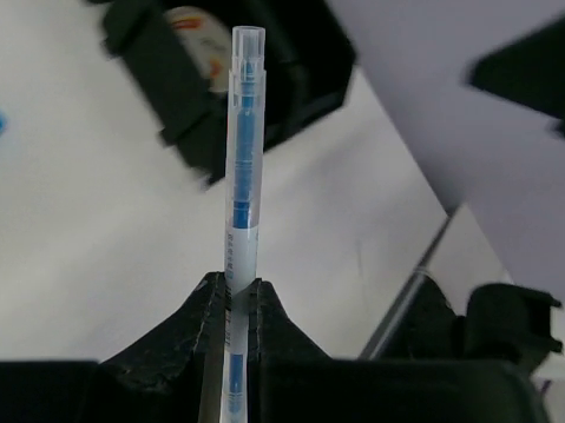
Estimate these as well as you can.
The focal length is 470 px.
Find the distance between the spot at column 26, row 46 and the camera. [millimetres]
About 348 mm.

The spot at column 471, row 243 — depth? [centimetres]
Estimated at 71.9 cm.

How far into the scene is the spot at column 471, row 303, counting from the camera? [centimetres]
Around 47.0 cm.

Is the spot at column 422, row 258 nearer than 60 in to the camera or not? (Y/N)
Y

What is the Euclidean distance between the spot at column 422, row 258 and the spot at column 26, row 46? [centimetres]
51.1 cm

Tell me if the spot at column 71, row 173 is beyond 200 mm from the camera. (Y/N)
Y

